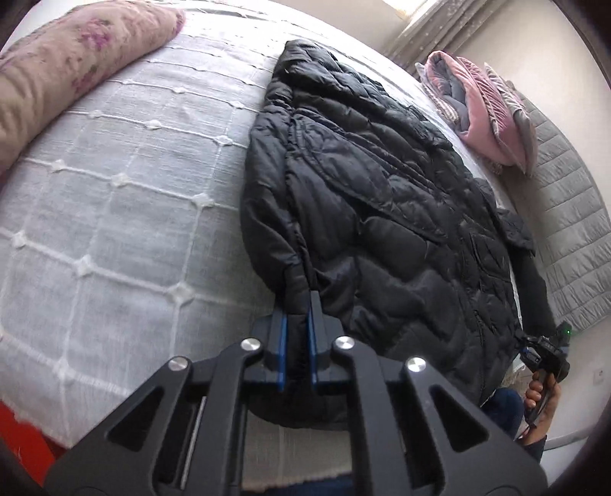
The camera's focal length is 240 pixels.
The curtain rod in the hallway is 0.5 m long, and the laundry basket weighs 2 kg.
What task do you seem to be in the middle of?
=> I seem to be handling a black quilted jacket on a bed, perhaps to fold it or lay it out.
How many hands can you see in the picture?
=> I can see one hand, over on the right side.
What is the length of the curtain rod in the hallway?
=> The curtain rod in the hallway is 0.5 m long.
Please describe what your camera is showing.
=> A black quilted jacket lies on a bed with a grey and white checked cover, with my dark gripper jaws at its near end, a floral pillow or roll at the upper left, pink and grey fabrics at the upper right, and a hand holding a dark device on the right.
Who's farther from the camera here, the surface at (228, 52) or the surface at (311, 199)?
=> the surface at (228, 52)
